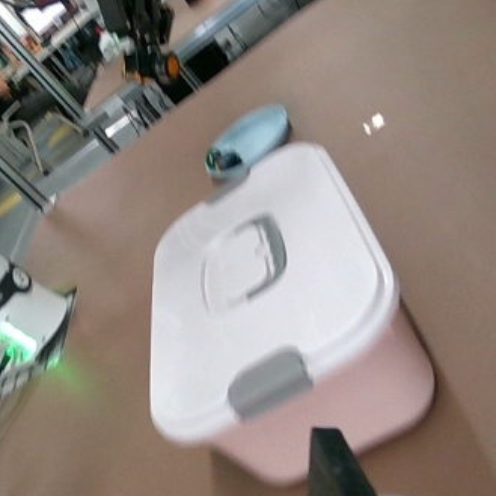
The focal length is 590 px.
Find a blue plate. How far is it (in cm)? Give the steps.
Position in the image: (248, 137)
Opposite edges: (210, 173), (286, 111)
Apparent span = √((286 - 210)² + (173 - 111)²) = 98 px
Actual span ≈ 18.3 cm
Depth = focal length × actual span / apparent span = 590 × 18.3 / 98 = 110.2 cm
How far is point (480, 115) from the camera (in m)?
0.75
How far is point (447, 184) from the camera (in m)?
0.70
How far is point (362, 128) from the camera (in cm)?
91.2
